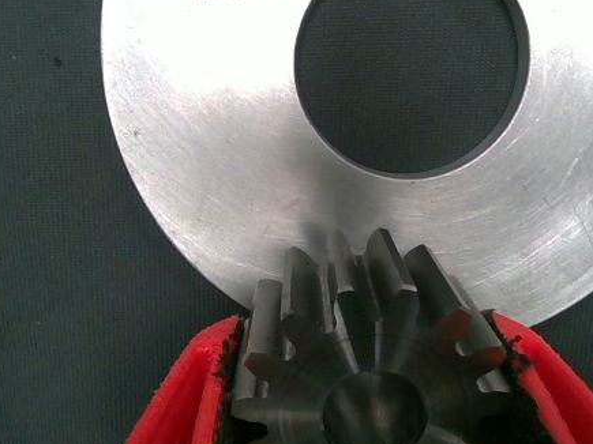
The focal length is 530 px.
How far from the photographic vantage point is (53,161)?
0.13 m

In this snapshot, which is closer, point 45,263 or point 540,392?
point 540,392

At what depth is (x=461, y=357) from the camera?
75 millimetres

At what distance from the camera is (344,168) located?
0.397ft

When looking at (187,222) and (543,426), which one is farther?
(187,222)

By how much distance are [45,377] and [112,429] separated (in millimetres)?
23

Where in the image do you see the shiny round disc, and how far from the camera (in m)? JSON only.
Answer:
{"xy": [217, 161], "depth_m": 0.123}

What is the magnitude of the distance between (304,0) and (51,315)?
0.334ft

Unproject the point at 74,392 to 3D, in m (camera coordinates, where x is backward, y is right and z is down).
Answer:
(-0.145, -0.060, 0.047)

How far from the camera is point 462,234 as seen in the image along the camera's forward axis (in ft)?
0.40

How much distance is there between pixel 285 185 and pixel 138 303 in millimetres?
50

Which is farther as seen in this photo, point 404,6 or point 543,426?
point 404,6

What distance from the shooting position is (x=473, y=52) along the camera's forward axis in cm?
11.7

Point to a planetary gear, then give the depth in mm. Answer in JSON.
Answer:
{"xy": [372, 413], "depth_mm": 79}

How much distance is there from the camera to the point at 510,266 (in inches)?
4.85

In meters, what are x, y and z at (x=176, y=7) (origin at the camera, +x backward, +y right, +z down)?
(-0.114, -0.026, -0.047)

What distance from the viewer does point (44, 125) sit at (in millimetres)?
128

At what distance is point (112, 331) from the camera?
0.14 meters

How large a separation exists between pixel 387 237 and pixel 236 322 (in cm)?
3.0
